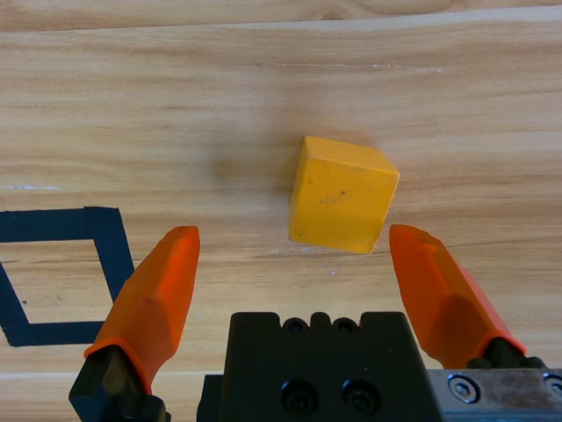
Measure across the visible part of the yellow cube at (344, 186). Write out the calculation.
Physical size ~ 5.0 cm
Edge pixels: (333, 248), (353, 144)
Size in the image = sqrt((353 - 333)**2 + (248 - 144)**2) = 106 px
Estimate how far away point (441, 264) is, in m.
0.115
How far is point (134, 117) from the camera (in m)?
0.169
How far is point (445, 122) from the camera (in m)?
0.169
